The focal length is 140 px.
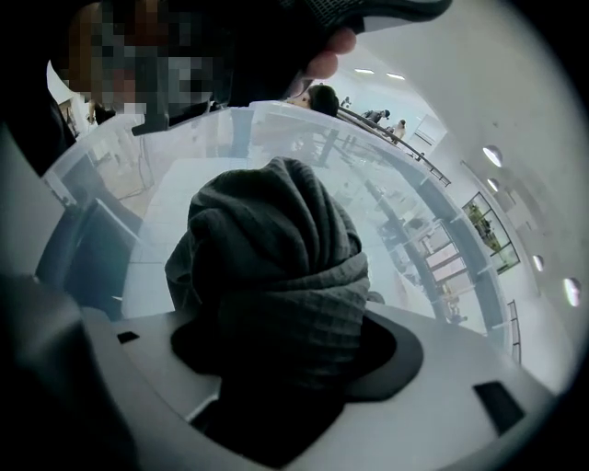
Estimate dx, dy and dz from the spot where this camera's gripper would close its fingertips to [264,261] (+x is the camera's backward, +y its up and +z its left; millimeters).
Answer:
(20, 34, 12)

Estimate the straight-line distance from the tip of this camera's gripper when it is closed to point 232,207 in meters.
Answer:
0.080

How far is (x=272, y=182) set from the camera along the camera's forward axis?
94 millimetres

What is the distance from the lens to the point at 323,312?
7.6 centimetres

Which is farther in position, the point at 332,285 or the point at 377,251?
the point at 377,251

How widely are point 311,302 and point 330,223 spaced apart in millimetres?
55

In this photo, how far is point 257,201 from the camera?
9.5 cm

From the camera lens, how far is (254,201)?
0.309ft

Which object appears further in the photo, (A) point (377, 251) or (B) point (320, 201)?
(A) point (377, 251)

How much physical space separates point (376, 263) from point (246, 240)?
18.57 inches

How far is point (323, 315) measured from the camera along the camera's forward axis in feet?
0.249

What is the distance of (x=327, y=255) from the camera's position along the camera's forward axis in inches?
3.66

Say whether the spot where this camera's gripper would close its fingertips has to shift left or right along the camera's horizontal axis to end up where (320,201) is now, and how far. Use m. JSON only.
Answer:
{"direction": "right", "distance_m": 0.027}

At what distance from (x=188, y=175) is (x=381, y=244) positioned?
768mm

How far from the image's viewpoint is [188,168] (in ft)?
1.426

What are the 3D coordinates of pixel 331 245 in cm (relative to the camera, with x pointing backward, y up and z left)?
(-9.5, -0.9, -2.7)

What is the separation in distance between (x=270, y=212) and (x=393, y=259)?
0.545m

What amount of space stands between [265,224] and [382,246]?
1.718 feet

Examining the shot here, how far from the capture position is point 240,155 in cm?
54.4

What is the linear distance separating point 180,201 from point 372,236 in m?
0.668

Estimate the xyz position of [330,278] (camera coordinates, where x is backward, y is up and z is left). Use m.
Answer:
(-0.086, -0.030, -0.024)

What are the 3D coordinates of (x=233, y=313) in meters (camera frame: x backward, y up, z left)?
(-0.078, -0.052, 0.039)

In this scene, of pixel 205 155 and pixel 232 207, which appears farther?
pixel 205 155

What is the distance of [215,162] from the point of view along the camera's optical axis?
1.604ft
